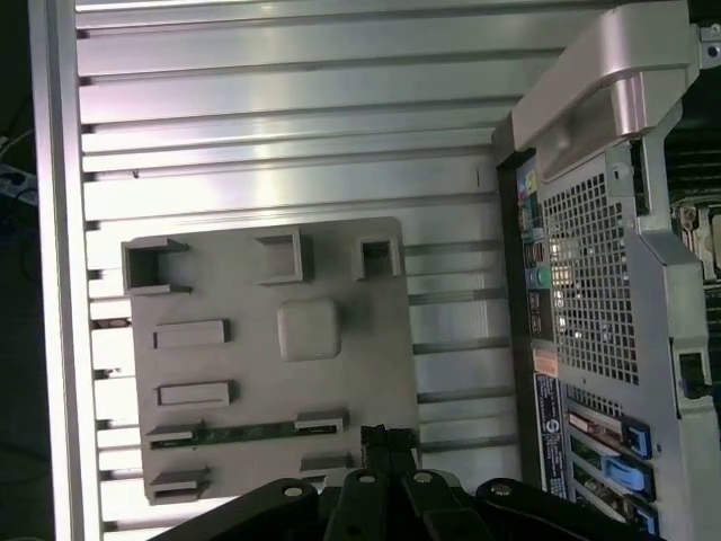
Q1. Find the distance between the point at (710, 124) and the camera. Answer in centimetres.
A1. about 34.6 centimetres

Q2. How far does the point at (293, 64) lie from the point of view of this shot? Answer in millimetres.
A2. about 367 millimetres

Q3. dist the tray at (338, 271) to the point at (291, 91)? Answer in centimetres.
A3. about 15.3 centimetres

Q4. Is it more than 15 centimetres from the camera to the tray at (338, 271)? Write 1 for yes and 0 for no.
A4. 1

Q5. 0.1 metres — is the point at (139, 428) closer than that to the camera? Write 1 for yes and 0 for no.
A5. 0

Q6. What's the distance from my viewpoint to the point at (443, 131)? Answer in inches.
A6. about 14.4 inches

